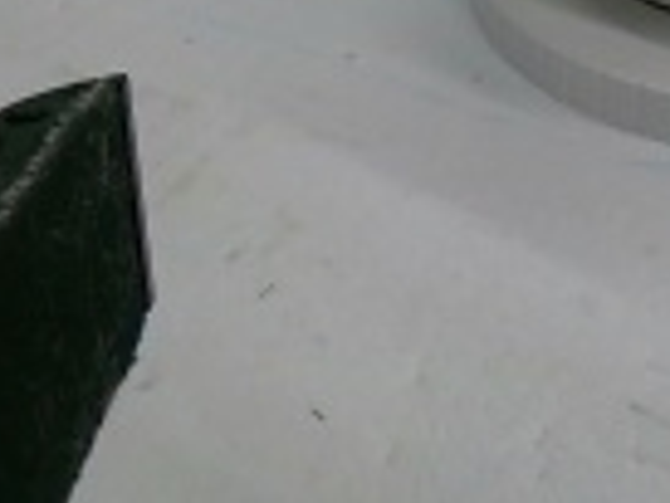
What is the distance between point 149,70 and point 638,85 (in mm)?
138

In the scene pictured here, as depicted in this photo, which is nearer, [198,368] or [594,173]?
[198,368]

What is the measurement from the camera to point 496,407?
0.21 m

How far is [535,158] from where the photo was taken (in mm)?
257

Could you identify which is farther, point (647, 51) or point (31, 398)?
point (647, 51)

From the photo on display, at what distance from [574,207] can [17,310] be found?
0.581ft

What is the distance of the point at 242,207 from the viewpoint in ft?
0.85

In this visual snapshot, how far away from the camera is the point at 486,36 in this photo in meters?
0.29

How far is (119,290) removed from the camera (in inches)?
4.33

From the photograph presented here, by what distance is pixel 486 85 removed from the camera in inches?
11.02

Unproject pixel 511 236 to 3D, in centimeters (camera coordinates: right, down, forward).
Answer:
(4.0, -0.3, 24.0)

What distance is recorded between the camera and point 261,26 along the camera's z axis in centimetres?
31.4

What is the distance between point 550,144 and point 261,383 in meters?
0.10

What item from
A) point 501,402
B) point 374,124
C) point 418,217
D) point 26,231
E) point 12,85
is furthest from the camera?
point 12,85

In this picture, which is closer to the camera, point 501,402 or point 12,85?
point 501,402

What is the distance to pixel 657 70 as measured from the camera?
0.25 metres

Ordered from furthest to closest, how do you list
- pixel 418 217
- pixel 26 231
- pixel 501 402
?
1. pixel 418 217
2. pixel 501 402
3. pixel 26 231

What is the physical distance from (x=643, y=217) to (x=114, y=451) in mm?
124

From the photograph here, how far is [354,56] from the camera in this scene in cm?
29.7

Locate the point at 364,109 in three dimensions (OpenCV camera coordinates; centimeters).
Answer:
(0.8, -3.7, 27.9)

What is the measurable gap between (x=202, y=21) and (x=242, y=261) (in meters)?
0.10

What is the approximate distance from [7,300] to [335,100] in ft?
0.68

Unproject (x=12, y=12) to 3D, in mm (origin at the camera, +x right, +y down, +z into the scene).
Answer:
(-100, -75, 339)
